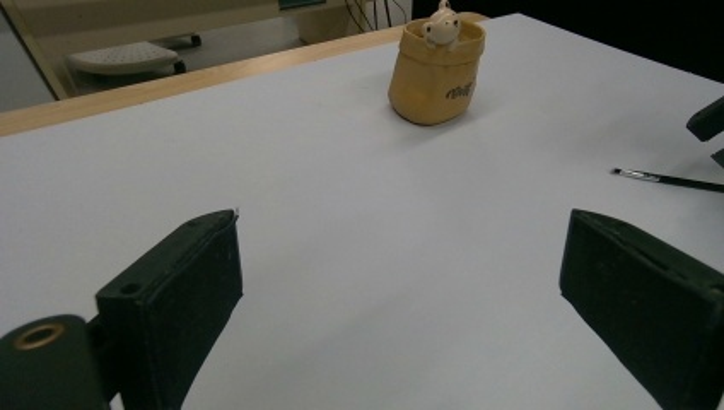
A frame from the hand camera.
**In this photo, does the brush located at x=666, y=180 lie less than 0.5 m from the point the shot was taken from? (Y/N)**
Y

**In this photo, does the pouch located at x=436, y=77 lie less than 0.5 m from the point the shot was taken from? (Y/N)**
Y

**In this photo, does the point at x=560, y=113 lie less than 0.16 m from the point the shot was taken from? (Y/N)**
N

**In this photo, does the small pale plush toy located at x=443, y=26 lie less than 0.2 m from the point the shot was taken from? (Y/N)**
N

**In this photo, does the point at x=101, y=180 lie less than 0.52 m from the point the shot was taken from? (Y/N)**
Y

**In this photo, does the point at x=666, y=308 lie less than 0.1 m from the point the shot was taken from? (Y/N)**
Y

